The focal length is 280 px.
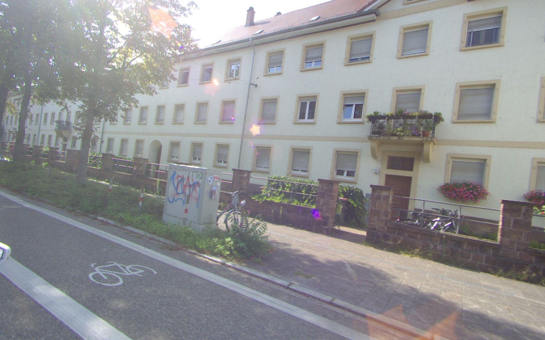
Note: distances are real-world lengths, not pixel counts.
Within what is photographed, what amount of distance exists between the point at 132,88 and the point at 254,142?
884cm

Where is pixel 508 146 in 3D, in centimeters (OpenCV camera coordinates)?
(918, -117, 1096)

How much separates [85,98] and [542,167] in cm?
1658

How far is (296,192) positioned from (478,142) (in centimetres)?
801

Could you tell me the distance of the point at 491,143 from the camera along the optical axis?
11.3 m

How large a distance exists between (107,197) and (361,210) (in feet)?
28.9

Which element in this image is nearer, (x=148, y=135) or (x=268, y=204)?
(x=268, y=204)

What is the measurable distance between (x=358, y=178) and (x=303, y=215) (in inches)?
247

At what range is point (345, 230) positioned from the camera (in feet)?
32.8

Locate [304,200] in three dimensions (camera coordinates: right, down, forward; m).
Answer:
(1.05, 0.77, 9.74)

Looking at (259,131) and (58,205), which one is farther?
(259,131)

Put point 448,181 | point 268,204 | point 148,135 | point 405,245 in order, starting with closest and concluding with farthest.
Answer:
point 405,245
point 268,204
point 448,181
point 148,135

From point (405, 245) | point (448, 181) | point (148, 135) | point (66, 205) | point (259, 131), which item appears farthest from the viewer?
point (148, 135)

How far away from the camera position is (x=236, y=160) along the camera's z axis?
62.2ft

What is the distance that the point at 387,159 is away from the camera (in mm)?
13587

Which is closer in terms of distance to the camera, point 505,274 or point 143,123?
point 505,274

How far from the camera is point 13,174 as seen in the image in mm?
11309

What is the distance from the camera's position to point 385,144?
532 inches

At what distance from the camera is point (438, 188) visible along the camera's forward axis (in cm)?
1217

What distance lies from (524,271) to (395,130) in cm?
778

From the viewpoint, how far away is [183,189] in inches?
261

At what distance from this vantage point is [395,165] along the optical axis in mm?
15504

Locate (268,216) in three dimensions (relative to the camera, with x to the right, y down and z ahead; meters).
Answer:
(-0.16, 1.30, 9.70)
